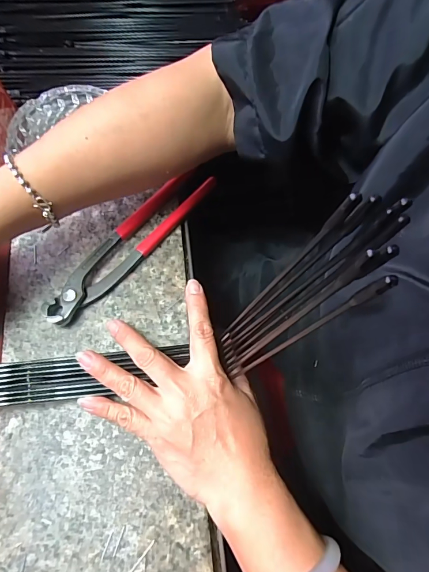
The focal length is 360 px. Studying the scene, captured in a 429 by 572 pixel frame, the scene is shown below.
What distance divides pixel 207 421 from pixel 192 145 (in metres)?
0.199

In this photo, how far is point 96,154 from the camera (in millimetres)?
246

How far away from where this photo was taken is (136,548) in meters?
0.256

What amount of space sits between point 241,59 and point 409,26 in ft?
0.314

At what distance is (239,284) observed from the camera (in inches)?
18.62

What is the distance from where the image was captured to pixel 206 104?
252mm

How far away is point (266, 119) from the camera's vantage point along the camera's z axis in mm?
240

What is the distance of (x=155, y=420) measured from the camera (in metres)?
0.258

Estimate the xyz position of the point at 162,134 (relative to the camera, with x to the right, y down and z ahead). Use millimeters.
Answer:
(-36, -104, 249)

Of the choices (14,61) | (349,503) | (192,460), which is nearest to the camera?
(192,460)

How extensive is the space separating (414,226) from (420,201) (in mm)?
16

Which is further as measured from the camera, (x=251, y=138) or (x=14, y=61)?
(x=14, y=61)

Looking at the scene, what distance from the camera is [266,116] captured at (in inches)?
9.40

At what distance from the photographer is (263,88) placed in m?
0.234

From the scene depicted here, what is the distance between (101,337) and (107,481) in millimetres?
110

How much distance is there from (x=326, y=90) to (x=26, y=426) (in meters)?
0.319

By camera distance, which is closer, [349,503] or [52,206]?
[52,206]

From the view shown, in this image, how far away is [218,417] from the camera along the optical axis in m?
0.256

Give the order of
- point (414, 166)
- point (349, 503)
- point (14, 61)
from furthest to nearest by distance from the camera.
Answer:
point (14, 61) > point (349, 503) > point (414, 166)

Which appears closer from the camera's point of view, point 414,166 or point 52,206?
point 414,166

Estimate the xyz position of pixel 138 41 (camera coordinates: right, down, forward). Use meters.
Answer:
(-0.092, -0.296, 0.439)

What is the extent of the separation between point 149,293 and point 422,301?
21.2cm

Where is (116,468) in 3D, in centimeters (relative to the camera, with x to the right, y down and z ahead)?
(-7.4, 13.8, 27.4)
